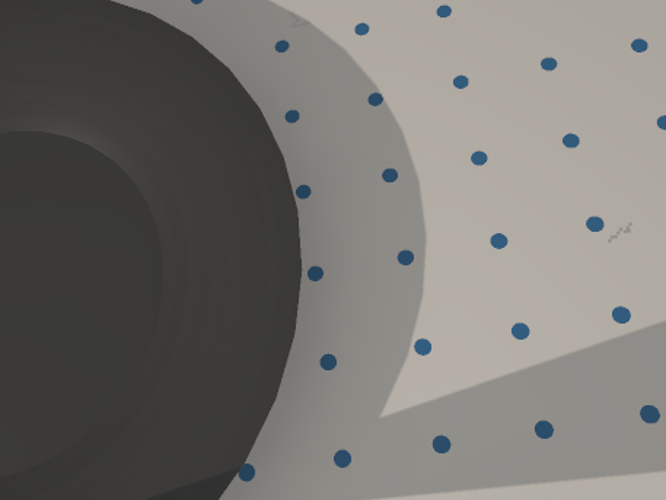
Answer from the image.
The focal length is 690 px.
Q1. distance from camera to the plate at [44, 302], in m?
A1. It's 0.16 m away.

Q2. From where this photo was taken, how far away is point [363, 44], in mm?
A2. It's 183 mm away.

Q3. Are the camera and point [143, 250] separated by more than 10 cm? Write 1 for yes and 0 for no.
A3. 1

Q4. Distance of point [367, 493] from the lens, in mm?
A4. It's about 146 mm away.

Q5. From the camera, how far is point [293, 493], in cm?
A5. 15 cm from the camera.

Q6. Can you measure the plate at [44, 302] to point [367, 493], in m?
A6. They're about 0.09 m apart.

